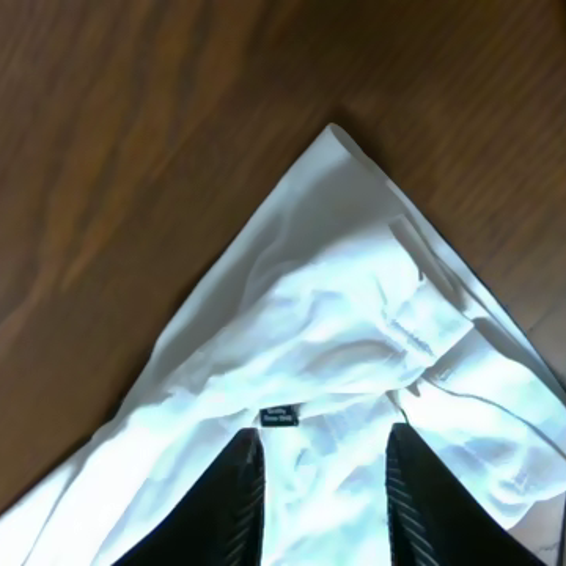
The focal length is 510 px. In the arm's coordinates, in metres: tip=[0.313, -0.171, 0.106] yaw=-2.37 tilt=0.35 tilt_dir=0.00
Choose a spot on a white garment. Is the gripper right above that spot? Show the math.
White garment: pixel (341, 340)
Going straight down, the gripper lands at: (390, 323)
Gap right in the image ≈ -0.018 m
Gap up in the image ≈ -0.007 m
Image right, in the arm's axes = (cos(yaw), sin(yaw)) = (cos(-2.37), sin(-2.37)) = (-0.717, -0.697)
Image up, in the arm's axes = (-sin(yaw), cos(yaw)) = (0.697, -0.717)
Move = gap right * image right + gap up * image up = -0.018 * (-0.717, -0.697) + (-0.007) * (0.697, -0.717) = (0.008, 0.018) m
New position = tip + move = (0.313, -0.171) + (0.008, 0.018) = (0.321, -0.153) m
Length of the move = sqrt(0.008^2 + 0.018^2) = 0.01970 m
Lined up (within 0.02 m)? 0.01970 < 0.02, so yes
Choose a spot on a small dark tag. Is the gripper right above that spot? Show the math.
Small dark tag: pixel (279, 417)
Going straight down, the gripper lands at: (390, 323)
Gap right in the image ≈ -0.048 m
Gap up in the image ≈ -0.048 m
Image right, in the arm's axes = (cos(yaw), sin(yaw)) = (cos(-2.37), sin(-2.37)) = (-0.717, -0.697)
Image up, in the arm's axes = (-sin(yaw), cos(yaw)) = (0.697, -0.717)
Move = gap right * image right + gap up * image up = -0.048 * (-0.717, -0.697) + (-0.048) * (0.697, -0.717) = (0.001, 0.068) m
New position = tip + move = (0.313, -0.171) + (0.001, 0.068) = (0.314, -0.103) m
Length of the move = sqrt(0.001^2 + 0.068^2) = 0.068 m
Lined up (within 0.02 m)? 0.068 >= 0.02, so no
